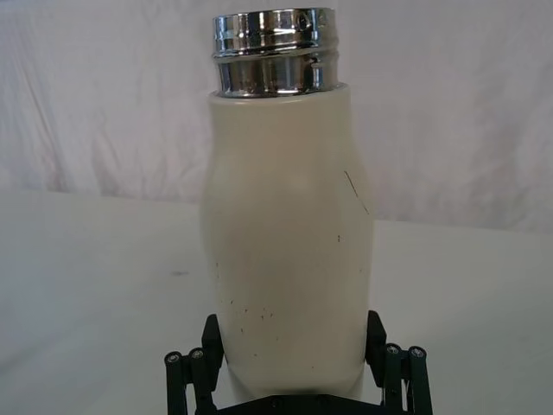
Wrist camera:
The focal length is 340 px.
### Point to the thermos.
(286, 241)

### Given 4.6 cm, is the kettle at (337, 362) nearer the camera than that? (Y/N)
I can't tell, because I don't see any kettle.

